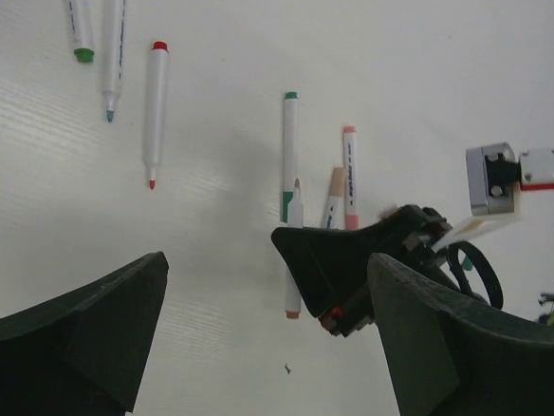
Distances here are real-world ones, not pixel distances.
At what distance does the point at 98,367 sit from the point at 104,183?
8.23 inches

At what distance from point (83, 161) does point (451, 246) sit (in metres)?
0.252

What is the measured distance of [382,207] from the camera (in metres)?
0.421

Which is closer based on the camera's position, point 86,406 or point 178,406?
point 86,406

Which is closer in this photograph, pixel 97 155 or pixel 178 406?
pixel 97 155

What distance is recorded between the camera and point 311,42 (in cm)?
36.0

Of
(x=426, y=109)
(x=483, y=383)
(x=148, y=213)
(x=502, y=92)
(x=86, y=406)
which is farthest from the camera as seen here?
(x=502, y=92)

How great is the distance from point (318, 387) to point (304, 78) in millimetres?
321

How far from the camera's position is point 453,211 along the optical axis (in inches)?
19.11

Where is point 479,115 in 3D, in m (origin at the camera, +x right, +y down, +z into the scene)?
(0.274, -0.125, 0.499)

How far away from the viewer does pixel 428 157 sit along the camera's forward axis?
45.4 centimetres

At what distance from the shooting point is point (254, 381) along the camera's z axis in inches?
13.91

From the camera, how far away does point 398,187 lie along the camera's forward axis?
0.432 meters

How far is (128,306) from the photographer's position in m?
0.114

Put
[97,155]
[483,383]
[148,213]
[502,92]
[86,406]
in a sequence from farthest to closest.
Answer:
[502,92] → [148,213] → [97,155] → [86,406] → [483,383]

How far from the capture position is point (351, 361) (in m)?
0.414

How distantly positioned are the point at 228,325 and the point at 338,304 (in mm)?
139

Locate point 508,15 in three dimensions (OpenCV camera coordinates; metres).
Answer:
(0.323, -0.268, 0.517)

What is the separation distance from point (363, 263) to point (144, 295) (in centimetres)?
14.2

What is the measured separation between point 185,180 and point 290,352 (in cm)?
20.2

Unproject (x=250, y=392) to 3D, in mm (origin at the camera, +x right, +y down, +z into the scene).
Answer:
(-25, 179, 352)

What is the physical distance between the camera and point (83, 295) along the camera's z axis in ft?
0.324

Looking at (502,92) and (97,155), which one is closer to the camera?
(97,155)
